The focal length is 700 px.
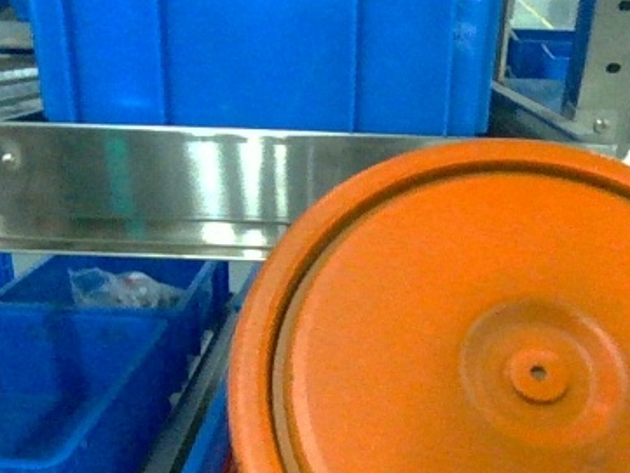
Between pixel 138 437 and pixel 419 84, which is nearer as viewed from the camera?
pixel 419 84

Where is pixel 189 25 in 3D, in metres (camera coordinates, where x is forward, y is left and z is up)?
(0.491, 0.083, 0.140)

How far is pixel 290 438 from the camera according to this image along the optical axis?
64 mm

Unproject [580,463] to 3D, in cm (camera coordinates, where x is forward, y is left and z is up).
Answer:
(6.2, -2.5, -2.1)

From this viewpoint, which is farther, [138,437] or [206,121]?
[138,437]

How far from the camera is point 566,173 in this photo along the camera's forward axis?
0.066 m

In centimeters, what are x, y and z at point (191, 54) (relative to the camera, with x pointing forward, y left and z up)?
(49.7, 8.3, 12.2)

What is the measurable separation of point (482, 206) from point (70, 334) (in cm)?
117.7

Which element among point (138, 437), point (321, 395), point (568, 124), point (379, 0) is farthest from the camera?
point (138, 437)

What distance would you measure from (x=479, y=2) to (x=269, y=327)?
0.454 metres

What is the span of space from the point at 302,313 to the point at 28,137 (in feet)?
1.609

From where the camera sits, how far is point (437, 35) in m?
0.479

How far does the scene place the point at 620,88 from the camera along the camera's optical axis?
1.946ft

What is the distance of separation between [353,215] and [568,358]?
0.024m

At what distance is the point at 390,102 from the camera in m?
0.495

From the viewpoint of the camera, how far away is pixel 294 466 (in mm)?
63

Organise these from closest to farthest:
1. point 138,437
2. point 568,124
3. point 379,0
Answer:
1. point 379,0
2. point 568,124
3. point 138,437

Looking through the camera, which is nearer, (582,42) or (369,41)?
(369,41)

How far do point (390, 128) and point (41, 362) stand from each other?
0.886 metres

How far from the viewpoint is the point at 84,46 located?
0.503m

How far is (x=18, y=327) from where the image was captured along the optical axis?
115.9 centimetres

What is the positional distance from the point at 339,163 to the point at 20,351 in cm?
87.6

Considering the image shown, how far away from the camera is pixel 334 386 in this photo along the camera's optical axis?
2.50 inches
